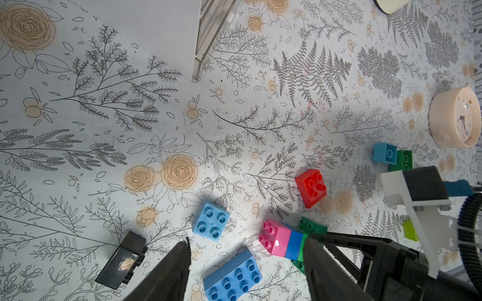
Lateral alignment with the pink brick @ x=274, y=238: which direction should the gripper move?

right

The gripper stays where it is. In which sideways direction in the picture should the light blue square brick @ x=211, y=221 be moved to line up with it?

right

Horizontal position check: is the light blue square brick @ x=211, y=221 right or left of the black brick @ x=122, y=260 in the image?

right

